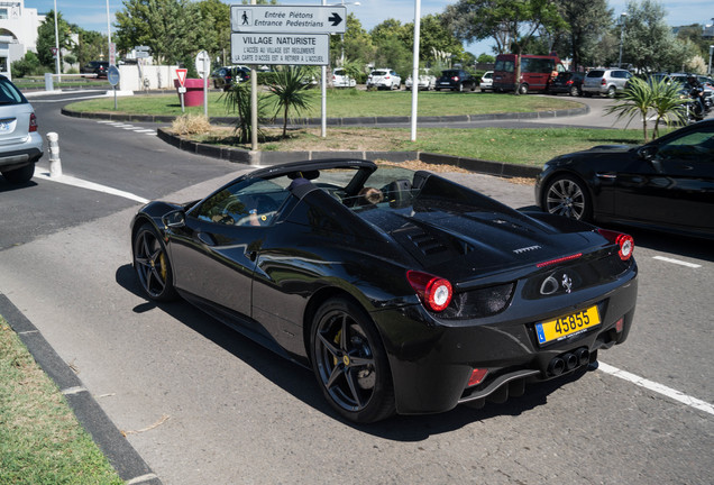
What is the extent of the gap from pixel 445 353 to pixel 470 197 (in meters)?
1.62

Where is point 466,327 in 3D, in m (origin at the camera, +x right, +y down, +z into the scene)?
(0.53, 0.41, 3.37)

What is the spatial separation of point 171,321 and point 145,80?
51656 millimetres

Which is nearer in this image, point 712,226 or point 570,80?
point 712,226

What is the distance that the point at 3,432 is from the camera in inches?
139

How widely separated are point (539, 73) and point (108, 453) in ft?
147

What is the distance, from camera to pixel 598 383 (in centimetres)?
436

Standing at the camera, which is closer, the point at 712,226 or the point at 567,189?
the point at 712,226

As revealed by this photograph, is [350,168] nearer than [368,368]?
No

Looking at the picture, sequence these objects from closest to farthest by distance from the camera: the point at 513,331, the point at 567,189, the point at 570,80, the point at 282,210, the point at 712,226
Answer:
the point at 513,331 < the point at 282,210 < the point at 712,226 < the point at 567,189 < the point at 570,80

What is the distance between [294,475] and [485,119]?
918 inches

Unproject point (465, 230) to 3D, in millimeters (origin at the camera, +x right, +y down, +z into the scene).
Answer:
(626, -68, 4039)

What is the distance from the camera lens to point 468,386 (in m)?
3.47

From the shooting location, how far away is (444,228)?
4027 mm

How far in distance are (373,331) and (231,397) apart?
1.15 metres

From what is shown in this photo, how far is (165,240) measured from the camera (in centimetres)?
557

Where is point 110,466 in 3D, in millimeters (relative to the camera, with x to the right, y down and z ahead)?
(-1159, 1053, 3285)

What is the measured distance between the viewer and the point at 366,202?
4426 millimetres

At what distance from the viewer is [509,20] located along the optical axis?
4025cm

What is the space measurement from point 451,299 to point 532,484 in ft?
3.07

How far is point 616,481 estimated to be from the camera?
10.8ft

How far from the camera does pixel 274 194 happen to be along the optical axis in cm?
473

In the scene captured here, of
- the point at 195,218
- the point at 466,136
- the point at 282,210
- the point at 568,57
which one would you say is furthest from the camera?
the point at 568,57
